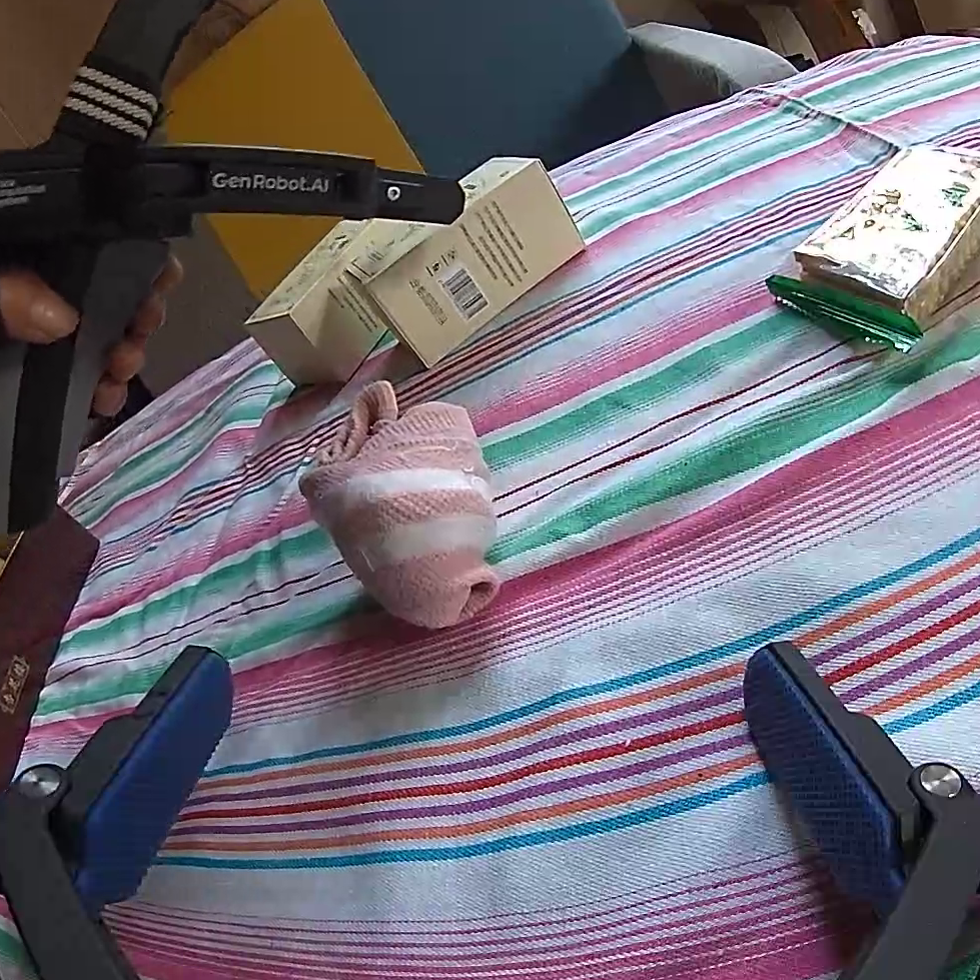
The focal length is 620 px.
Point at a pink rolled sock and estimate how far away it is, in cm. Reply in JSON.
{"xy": [418, 512], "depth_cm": 14.4}
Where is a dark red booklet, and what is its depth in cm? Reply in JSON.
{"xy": [8, 657], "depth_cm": 25.4}
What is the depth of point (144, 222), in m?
0.143
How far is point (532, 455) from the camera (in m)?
0.192
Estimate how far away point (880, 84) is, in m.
0.246
